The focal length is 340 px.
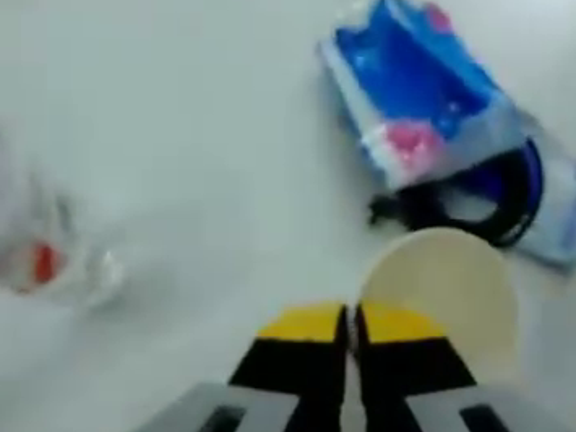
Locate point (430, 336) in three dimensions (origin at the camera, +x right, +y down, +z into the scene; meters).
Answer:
(0.039, 0.036, 0.090)

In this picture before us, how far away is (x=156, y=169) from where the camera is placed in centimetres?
22.2

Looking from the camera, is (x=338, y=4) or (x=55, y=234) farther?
(x=338, y=4)

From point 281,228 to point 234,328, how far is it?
0.220ft

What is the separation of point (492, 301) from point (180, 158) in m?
0.201

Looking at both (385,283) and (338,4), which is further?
(338,4)

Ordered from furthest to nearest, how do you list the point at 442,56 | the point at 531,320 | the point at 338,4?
1. the point at 338,4
2. the point at 531,320
3. the point at 442,56

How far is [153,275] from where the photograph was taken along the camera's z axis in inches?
7.79

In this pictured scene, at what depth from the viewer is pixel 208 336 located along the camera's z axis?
18.7 cm

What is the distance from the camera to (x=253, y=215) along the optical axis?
0.699 feet

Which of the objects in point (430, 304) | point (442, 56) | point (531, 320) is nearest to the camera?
point (430, 304)

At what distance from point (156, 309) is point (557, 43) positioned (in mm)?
503

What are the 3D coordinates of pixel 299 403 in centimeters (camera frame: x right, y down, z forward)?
(0.1, 4.2, 6.9)

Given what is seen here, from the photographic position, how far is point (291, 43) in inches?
10.51

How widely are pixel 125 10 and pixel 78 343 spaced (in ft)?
1.002

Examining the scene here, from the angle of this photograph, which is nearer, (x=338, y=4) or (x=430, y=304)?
(x=430, y=304)

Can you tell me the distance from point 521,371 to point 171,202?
253 millimetres

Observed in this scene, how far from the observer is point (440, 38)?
0.189m

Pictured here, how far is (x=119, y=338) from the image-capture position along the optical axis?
183mm

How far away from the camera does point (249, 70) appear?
0.255 meters

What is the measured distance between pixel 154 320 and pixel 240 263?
0.210ft

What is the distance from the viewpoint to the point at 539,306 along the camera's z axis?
0.189 metres

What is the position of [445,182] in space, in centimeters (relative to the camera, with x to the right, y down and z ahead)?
(10.4, -2.0, 21.2)
